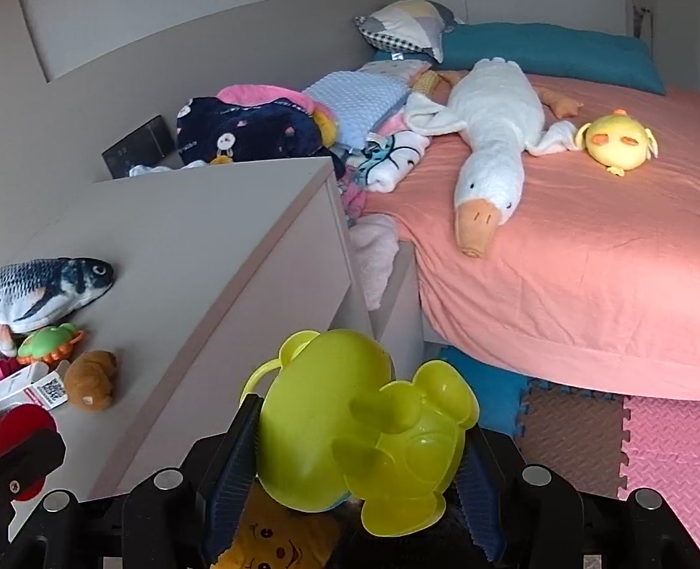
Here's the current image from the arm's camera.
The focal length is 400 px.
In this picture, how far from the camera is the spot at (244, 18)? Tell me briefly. The depth at the spot at (244, 18) is 89.6cm.
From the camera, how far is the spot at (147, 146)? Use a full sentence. The camera's distance to the spot at (147, 146) comes out to 70.7cm.
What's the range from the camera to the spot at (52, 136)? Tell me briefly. The spot at (52, 136) is at a depth of 51.0cm.
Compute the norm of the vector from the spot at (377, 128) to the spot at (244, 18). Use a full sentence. A string stretched from the spot at (377, 128) to the spot at (244, 18) would measure 50.4cm.
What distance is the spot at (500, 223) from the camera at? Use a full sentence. Judging by eye, the spot at (500, 223) is 71.0cm from the camera.
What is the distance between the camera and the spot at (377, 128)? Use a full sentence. Judging by eye, the spot at (377, 128) is 92.4cm from the camera.
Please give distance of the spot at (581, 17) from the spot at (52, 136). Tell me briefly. Straight-line distance, the spot at (581, 17) to the spot at (52, 136): 295.3cm.
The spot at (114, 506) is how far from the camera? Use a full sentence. The image puts the spot at (114, 506) at a depth of 6.4cm.
